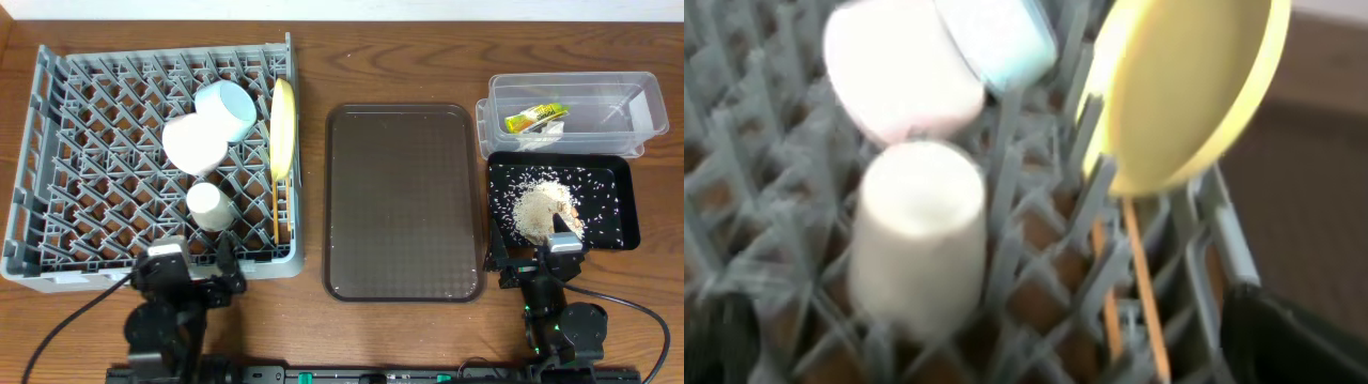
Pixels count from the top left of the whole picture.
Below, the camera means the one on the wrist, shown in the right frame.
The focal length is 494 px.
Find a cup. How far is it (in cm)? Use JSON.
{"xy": [920, 227], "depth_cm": 21.1}
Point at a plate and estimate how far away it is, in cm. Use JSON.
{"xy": [1193, 44], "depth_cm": 31.1}
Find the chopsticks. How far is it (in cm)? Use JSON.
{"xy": [1144, 288], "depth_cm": 30.1}
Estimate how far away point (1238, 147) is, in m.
0.43
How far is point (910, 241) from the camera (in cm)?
21.0
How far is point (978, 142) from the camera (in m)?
0.38
